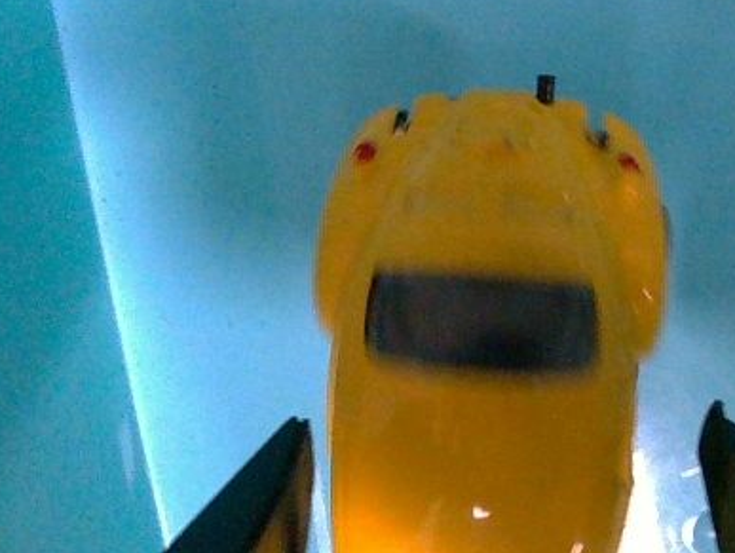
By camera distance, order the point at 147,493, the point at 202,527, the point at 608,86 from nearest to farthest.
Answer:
the point at 202,527, the point at 608,86, the point at 147,493

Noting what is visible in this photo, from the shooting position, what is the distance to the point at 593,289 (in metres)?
0.082

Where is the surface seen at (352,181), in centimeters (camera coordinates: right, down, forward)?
(-0.2, -1.3, 10.1)

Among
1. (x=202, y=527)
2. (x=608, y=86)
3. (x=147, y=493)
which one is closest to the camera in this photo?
(x=202, y=527)

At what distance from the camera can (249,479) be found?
81 mm

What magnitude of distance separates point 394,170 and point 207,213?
0.061 metres

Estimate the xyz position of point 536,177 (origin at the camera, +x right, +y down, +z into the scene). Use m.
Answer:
(0.020, -0.011, 0.086)

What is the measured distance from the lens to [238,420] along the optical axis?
0.156 metres

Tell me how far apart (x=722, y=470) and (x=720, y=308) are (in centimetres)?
4.8

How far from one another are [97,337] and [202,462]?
34 mm

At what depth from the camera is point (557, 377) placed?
3.17 inches

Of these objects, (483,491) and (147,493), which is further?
(147,493)

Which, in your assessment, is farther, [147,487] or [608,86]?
[147,487]

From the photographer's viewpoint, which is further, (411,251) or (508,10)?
(508,10)

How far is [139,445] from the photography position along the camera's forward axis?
0.161m

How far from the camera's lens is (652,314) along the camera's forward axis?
0.094 m

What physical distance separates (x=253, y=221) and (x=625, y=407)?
0.082 m

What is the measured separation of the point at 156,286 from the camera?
0.153m

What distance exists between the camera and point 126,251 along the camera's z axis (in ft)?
0.500

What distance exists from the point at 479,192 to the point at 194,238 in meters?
0.078

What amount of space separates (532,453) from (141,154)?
9.9 cm

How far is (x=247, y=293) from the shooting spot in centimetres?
14.8

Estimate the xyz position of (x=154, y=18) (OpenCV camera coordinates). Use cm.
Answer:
(-3.9, -4.7, 14.0)
